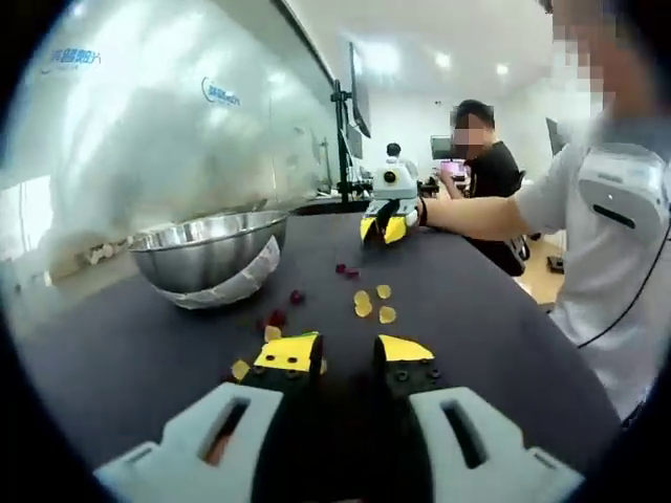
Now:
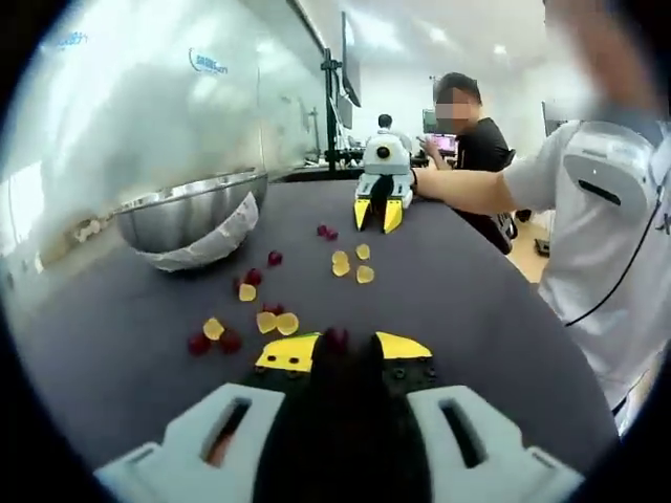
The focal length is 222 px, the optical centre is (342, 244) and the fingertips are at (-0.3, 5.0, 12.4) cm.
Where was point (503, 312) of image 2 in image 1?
[515, 334]
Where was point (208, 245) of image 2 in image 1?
[231, 287]
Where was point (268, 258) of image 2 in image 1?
[290, 297]
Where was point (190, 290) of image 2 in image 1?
[212, 329]
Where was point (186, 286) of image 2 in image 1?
[207, 324]
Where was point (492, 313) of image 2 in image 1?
[504, 335]
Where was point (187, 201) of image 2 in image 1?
[209, 246]
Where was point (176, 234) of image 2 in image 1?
[199, 275]
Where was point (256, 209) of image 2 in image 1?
[278, 251]
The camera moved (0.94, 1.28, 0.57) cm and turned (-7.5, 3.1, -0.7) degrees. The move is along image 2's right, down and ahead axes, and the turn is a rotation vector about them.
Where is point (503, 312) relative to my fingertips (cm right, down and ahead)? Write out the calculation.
In image 1: (515, 334)
Lens distortion: too large to triangulate
Estimated depth ≈ 13.6 cm
Right of the camera ≈ 12.9 cm
Down from the camera ≈ 5.5 cm
Offset = (right, down, depth) - fingertips = (12.9, 5.5, 13.6) - (-0.3, 5.0, 12.4) = (13.2, 0.5, 1.2) cm
Between the fingers? no
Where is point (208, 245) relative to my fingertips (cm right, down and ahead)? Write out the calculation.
In image 1: (231, 287)
Lens distortion: too large to triangulate
Estimated depth ≈ 17.1 cm
Right of the camera ≈ -11.9 cm
Down from the camera ≈ 0.1 cm
Offset = (right, down, depth) - fingertips = (-11.9, 0.1, 17.1) - (-0.3, 5.0, 12.4) = (-11.6, -4.9, 4.7) cm
Between the fingers? no
